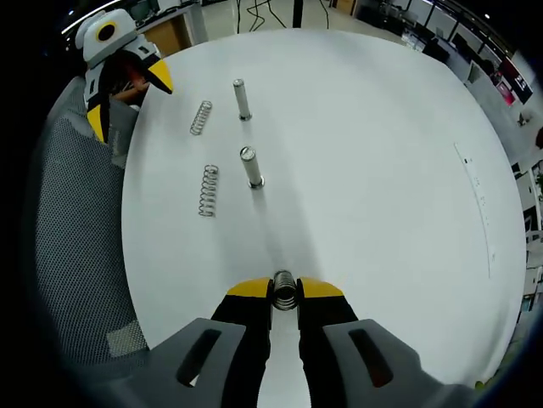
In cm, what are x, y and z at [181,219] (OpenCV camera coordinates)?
(-10.2, 1.9, 16.9)

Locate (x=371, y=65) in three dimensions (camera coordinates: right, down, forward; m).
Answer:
(0.201, -0.296, 0.265)

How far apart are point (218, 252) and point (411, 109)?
1.230 feet

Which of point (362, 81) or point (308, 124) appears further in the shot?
point (362, 81)

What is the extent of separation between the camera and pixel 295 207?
0.172 meters

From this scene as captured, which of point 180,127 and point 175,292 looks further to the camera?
point 180,127

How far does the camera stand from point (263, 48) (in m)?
0.274

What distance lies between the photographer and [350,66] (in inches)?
10.05

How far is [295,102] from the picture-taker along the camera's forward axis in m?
0.216

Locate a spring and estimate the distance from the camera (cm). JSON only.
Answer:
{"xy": [285, 288], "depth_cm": 11.8}

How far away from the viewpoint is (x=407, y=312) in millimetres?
134

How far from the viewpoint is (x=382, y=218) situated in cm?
16.8

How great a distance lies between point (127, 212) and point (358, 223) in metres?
0.274

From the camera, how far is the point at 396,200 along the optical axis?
0.174 m

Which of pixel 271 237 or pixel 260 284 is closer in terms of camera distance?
pixel 260 284

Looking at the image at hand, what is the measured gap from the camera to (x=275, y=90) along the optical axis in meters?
0.225

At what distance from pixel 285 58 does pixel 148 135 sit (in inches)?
10.74

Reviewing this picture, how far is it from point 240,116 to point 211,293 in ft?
0.675
